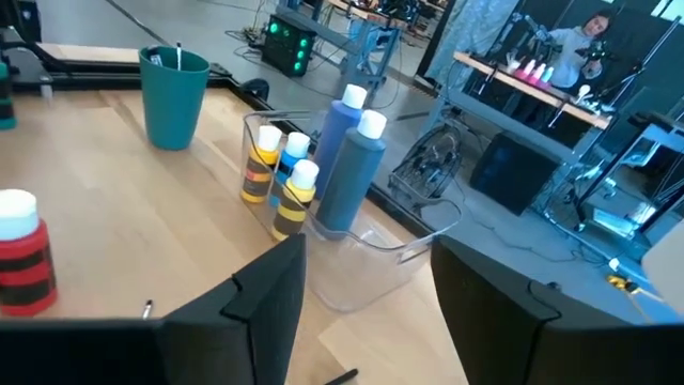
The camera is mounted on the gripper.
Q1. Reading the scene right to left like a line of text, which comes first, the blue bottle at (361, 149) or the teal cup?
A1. the blue bottle

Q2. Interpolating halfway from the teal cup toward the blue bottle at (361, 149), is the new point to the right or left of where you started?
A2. right

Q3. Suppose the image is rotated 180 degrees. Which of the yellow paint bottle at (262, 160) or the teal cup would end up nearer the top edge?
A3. the yellow paint bottle

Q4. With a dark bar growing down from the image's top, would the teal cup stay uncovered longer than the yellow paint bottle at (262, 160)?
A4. no

